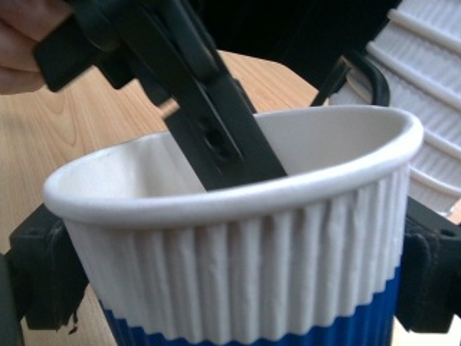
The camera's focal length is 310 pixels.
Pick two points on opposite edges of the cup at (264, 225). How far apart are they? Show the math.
Actual span ≈ 6.2 cm
Edges: (65, 225), (404, 225)
Span in pixels = 404 − 65 = 339 px
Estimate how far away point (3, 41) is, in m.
0.11
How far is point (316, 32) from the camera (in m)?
1.43
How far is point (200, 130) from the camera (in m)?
0.08
